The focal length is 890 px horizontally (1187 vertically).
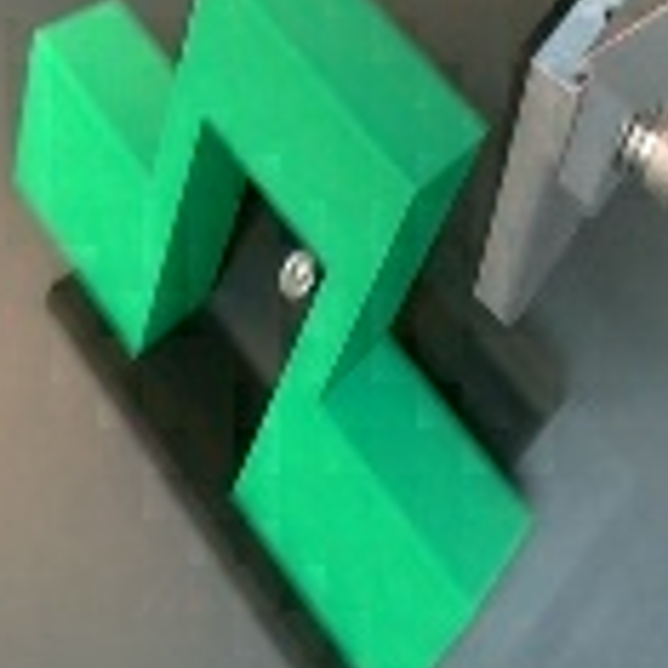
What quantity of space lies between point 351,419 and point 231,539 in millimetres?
48

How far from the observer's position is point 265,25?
18.3 centimetres

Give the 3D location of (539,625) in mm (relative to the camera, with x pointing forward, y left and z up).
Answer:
(256, -56, -60)

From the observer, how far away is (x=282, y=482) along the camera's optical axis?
0.754 ft

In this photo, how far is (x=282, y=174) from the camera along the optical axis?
19.4 cm

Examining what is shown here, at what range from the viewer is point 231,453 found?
0.828 ft

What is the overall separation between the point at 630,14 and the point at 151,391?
175 millimetres

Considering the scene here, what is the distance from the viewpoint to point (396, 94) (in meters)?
0.188

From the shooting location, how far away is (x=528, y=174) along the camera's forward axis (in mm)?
122

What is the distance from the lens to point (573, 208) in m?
0.131

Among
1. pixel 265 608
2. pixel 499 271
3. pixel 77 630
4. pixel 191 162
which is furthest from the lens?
pixel 77 630

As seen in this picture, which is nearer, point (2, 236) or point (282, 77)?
point (282, 77)

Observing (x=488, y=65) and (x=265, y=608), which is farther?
(x=488, y=65)

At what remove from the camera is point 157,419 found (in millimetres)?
247

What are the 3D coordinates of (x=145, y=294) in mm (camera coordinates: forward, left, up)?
(242, 52, 8)

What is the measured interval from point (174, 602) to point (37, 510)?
5.3 centimetres

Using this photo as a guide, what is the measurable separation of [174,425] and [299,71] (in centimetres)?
9.7

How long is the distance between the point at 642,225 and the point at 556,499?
0.204 feet

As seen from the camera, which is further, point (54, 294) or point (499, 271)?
point (54, 294)

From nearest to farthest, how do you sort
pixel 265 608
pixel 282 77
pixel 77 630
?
pixel 282 77 → pixel 265 608 → pixel 77 630

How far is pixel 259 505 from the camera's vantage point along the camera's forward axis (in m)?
0.240

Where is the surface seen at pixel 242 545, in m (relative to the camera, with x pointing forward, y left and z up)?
(0.241, 0.025, -0.042)

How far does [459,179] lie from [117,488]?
0.483ft
